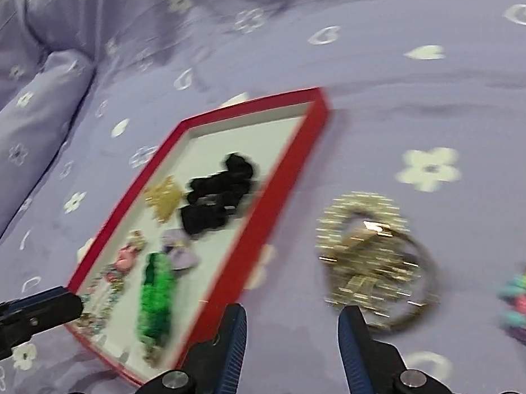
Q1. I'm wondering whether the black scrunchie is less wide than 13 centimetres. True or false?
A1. True.

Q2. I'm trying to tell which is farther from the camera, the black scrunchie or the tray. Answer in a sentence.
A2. Comparing the tray and the black scrunchie, the more distant object is the tray.

